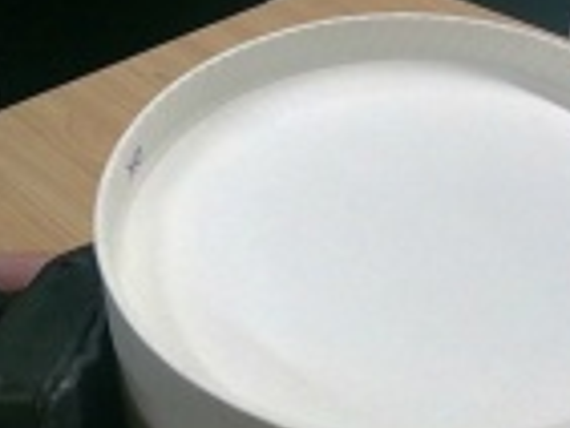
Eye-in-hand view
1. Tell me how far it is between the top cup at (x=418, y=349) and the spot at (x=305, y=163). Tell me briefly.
About 23 mm.
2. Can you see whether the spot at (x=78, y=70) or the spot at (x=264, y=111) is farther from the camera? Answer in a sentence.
The more distant is the spot at (x=78, y=70).
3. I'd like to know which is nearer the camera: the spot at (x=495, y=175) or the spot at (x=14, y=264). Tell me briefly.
The spot at (x=495, y=175), I think.
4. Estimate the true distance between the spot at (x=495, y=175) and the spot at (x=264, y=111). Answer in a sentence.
They're about 24 mm apart.
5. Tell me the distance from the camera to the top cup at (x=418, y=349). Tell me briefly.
69 mm, roughly.
